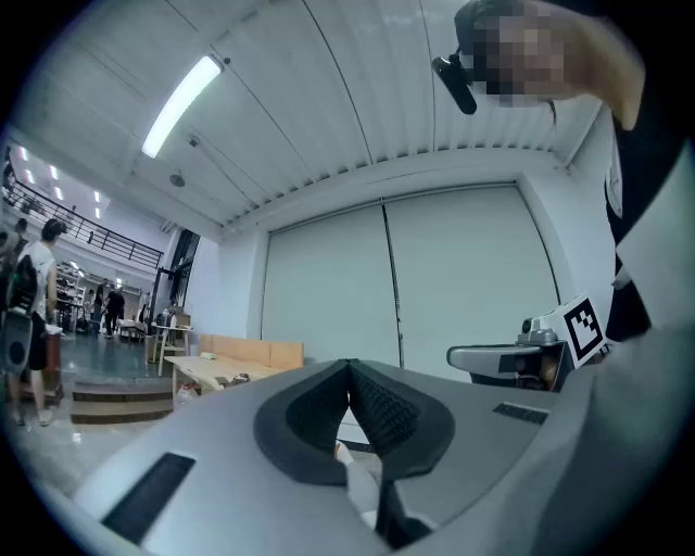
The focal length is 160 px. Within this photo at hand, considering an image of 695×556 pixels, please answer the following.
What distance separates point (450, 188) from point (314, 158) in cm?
160.8

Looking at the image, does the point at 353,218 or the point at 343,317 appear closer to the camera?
the point at 343,317

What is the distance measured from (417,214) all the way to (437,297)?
928mm

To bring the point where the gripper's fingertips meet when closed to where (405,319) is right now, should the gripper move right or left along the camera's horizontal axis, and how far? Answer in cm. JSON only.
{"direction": "right", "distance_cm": 55.0}

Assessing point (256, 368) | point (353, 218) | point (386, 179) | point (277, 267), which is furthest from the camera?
point (277, 267)

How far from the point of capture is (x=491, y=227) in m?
1.331

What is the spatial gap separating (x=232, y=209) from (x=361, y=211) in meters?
2.054

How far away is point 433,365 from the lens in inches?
48.69

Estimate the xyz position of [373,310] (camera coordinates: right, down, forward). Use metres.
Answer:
(0.274, 0.316, 1.577)

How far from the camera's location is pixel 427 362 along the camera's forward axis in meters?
1.265

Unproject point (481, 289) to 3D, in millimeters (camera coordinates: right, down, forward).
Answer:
(1253, 105, 1250)

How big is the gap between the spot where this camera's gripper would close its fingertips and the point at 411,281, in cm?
153.8

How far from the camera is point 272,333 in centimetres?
193.9

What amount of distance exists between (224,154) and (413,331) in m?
2.745

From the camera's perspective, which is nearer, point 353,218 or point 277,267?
point 353,218

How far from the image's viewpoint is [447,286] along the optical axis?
137.6cm

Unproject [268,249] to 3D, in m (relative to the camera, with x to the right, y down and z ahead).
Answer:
(-1.176, -0.444, 2.375)

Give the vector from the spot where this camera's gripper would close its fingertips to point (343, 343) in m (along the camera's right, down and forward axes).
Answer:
(-0.022, 0.613, 1.479)

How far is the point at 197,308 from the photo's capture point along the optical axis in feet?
8.079

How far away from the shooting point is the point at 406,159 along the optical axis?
1582mm

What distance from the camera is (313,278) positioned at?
6.333 feet

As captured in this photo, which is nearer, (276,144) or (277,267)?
(276,144)

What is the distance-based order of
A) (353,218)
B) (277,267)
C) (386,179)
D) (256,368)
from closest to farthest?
(256,368) < (386,179) < (353,218) < (277,267)

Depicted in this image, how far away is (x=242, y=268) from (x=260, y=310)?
66.9cm

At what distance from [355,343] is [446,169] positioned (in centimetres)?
209.2

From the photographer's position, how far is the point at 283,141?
4.464 feet

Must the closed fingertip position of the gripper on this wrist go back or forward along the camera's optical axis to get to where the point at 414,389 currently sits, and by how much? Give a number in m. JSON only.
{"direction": "back", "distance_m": 0.047}
